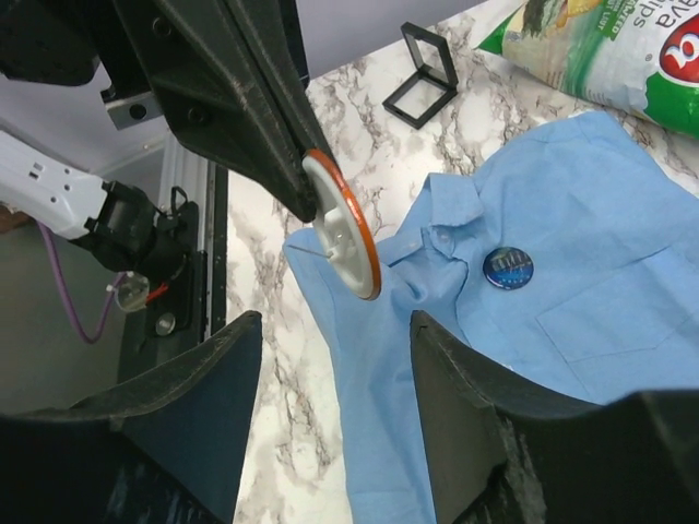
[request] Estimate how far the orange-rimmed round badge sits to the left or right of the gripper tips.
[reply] 3 mm right
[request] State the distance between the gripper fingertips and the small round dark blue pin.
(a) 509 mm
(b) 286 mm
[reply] b
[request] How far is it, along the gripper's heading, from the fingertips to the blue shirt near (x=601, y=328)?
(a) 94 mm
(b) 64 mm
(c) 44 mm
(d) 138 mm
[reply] a
